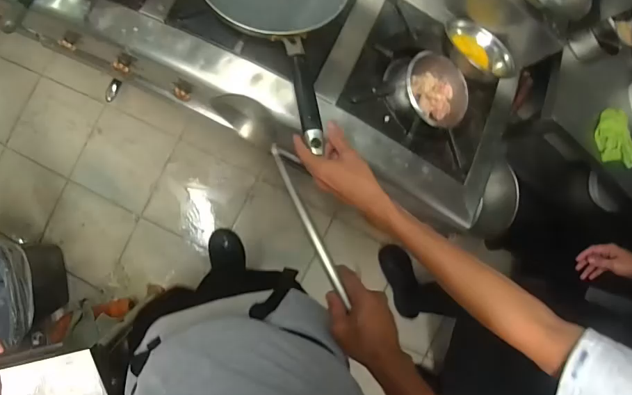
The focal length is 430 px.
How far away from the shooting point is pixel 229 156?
1.468 m

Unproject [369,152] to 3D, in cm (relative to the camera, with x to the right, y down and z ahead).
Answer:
(10.1, -8.3, 79.6)

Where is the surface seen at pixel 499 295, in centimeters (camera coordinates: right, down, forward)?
(22.2, 10.9, 46.6)

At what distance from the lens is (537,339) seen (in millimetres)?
439

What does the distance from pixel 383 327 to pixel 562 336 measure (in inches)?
9.11

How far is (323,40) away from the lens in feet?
2.549

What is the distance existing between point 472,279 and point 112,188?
125.5 cm

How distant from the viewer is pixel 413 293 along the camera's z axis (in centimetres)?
150.1

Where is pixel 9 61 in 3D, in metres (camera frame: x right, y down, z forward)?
(-1.189, -0.583, 1.330)

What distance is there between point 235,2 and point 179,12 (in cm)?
12.2

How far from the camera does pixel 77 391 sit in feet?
1.807

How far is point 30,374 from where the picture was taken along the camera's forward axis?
0.539 m

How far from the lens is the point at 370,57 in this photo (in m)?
0.800

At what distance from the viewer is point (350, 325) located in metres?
0.526

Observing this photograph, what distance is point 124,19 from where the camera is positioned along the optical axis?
70.1cm
